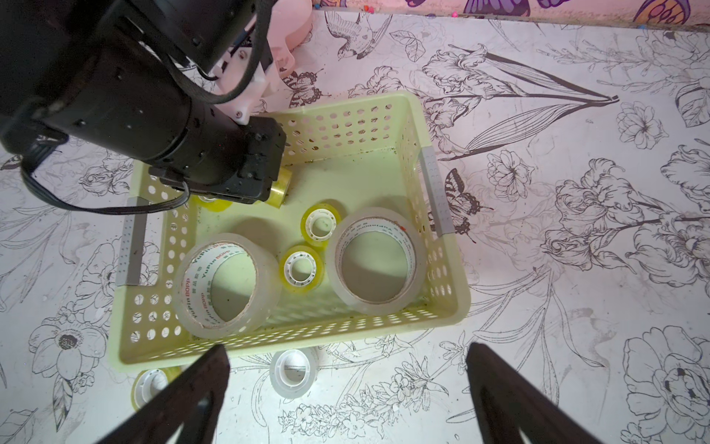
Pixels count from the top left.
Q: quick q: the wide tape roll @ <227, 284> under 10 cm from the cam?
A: no
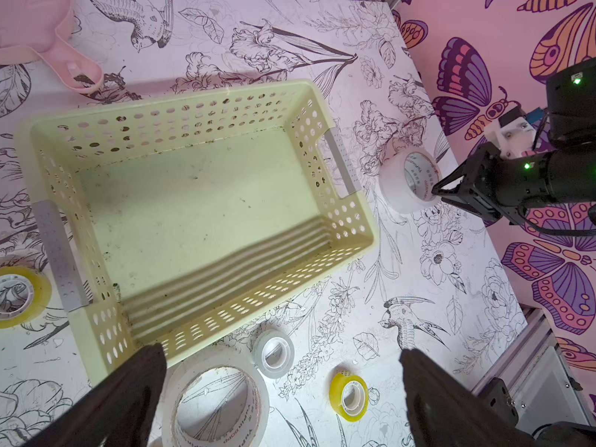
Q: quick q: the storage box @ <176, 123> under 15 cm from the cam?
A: no
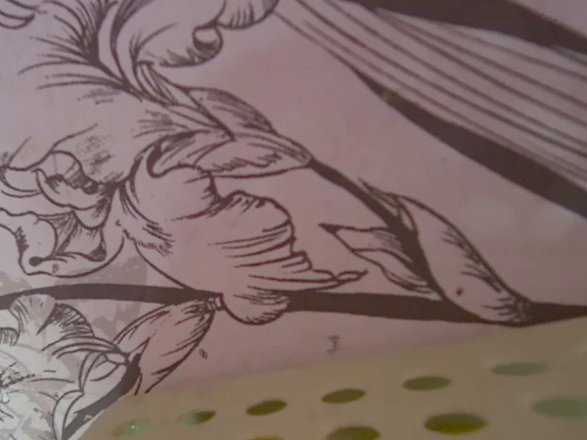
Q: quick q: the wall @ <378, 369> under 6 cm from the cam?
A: no
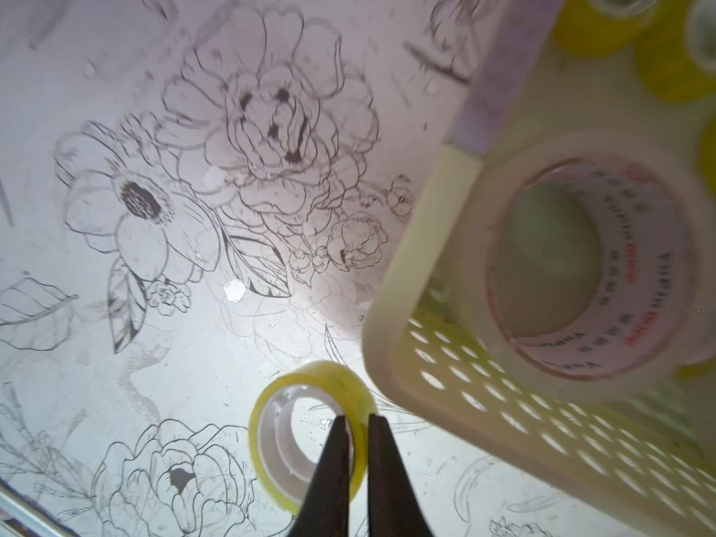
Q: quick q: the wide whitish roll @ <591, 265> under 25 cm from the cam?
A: yes
